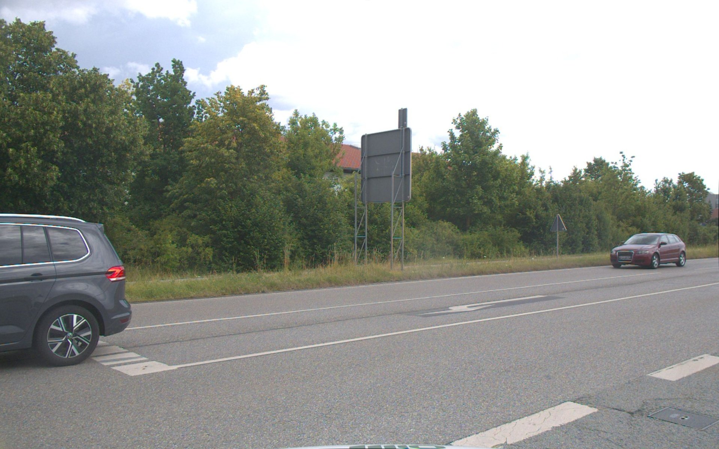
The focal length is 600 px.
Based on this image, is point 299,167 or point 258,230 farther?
point 299,167

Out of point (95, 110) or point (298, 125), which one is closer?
point (95, 110)

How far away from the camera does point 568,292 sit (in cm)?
1505

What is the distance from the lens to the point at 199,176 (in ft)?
82.1

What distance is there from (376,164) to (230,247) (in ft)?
21.2

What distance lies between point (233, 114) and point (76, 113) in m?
7.19

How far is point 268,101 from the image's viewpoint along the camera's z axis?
25895 mm

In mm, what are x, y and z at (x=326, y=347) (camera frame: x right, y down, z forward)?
(-523, 1614, 8090)

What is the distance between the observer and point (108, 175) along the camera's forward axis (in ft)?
69.6

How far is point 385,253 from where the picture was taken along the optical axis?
28597mm

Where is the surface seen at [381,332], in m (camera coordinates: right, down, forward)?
(0.24, 1.60, 9.06)

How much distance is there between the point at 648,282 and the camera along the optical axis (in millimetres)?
17779

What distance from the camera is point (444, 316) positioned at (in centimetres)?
1089

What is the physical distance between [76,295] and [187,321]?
12.9 ft

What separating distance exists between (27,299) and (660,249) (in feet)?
79.3

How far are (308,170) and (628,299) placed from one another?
1998 cm

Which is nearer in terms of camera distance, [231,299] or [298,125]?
[231,299]

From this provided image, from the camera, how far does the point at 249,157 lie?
2639 centimetres

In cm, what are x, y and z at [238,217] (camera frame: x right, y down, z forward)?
(-495, -10, 2363)

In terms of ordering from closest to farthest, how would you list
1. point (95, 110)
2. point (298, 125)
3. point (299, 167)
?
point (95, 110) → point (299, 167) → point (298, 125)

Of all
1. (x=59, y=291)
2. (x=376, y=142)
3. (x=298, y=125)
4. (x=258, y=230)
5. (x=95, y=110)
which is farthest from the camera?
(x=298, y=125)

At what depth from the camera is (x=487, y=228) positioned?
36.1m

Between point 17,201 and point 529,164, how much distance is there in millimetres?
30897
